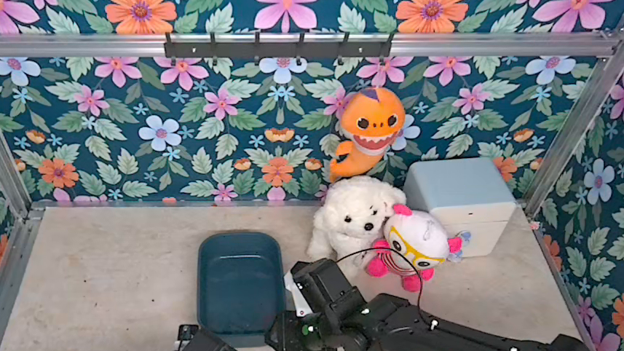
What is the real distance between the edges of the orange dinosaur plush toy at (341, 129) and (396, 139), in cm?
10.5
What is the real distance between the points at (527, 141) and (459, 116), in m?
0.179
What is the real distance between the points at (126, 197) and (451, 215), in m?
0.715
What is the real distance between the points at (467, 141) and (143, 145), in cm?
69.4
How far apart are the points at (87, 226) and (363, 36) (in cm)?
69.9
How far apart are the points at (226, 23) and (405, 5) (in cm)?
31.0
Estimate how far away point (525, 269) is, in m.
1.119
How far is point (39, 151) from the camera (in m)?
1.160
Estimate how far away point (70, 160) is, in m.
1.173
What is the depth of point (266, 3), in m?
0.913
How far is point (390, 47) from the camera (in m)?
0.936
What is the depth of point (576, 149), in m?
1.108
